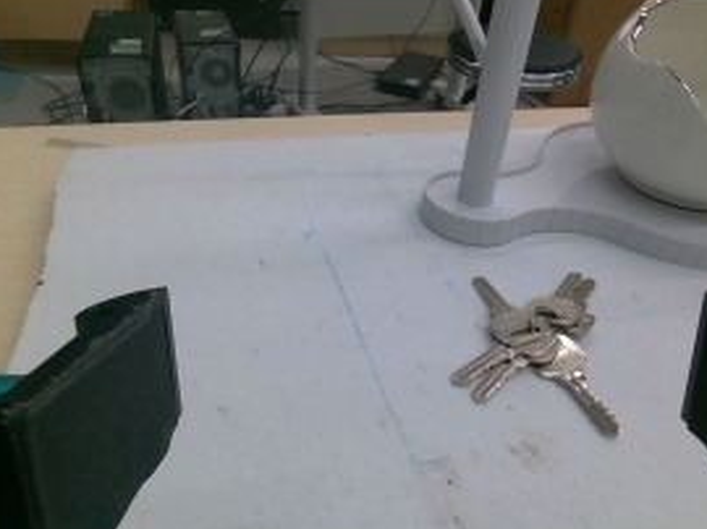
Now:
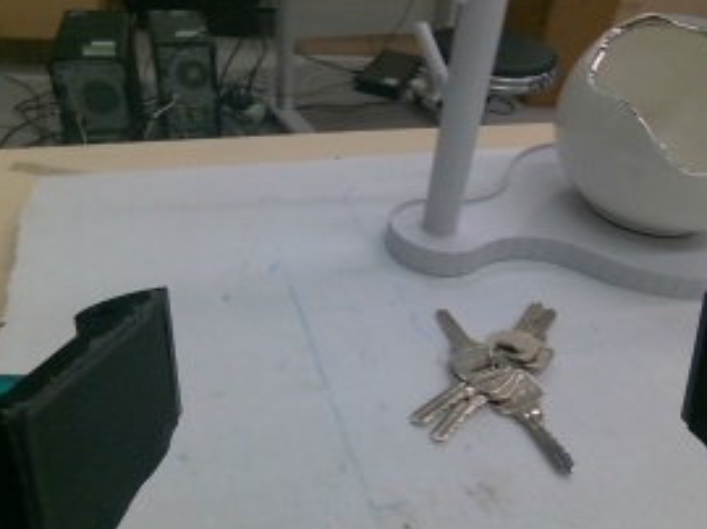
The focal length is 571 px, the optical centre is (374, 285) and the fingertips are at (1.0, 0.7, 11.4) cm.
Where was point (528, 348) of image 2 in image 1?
[569, 314]
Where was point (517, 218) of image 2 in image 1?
[553, 191]
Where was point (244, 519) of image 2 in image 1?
[285, 470]
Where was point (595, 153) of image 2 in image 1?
[635, 124]
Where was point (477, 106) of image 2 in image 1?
[514, 83]
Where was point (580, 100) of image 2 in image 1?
[619, 70]
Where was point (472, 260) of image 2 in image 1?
[509, 230]
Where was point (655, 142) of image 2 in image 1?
[699, 109]
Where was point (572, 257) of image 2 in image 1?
[610, 230]
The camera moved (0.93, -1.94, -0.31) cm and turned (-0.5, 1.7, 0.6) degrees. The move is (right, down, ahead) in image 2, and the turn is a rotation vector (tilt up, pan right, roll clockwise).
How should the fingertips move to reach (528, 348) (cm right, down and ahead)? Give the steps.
In image 1: (569, 314)
Lens distortion: small
Without the rotation = (569, 314) rotated by (0.5, -1.7, -0.6) degrees = (550, 307)
Shift in y = 307 − 348 = -41 px
Pixels from centre = 307 − 285 = 22 px
Depth = (focal length × move down − pixels from centre × move ahead) / shift = (571 × (-1.94) − 22 × (-0.31)) / (-41) = (-1107.74 − (-6.82)) / (-41) = -1100.92 / (-41) = 26.9 cm
Right of the camera = (x − centre x) × depth / focal length = (528 − 374) × 26.9 / 571 = 7.3 cm
Down from the camera = (y − centre y) × depth / focal length = (348 − 285) × 26.9 / 571 = 3.0 cm
Offset = (right, down, depth) − fingertips = (7.3, 3.0, 26.9) − (1.0, 0.7, 11.4) = (6.3, 2.3, 15.5) cm
Between the fingers? no
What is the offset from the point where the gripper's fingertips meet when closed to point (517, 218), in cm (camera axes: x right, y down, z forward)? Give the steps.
In image 1: (553, 191)
Lens distortion: small
Without the rotation = (553, 191) rotated by (0.5, -1.7, -0.6) degrees = (534, 185)
Shift in y = 185 − 218 = -33 px
Pixels from centre = 185 − 285 = -100 px
Depth = (focal length × move down − pixels from centre × move ahead) / shift = (571 × (-1.94) − (-100) × (-0.31)) / (-33) = (-1107.74 − 31) / (-33) = -1138.74 / (-33) = 34.5 cm
Right of the camera = (x − centre x) × depth / focal length = (517 − 374) × 34.5 / 571 = 8.6 cm
Down from the camera = (y − centre y) × depth / focal length = (218 − 285) × 34.5 / 571 = -4.0 cm
Offset = (right, down, depth) − fingertips = (8.6, -4.0, 34.5) − (1.0, 0.7, 11.4) = (7.6, -4.7, 23.1) cm
Between the fingers? no
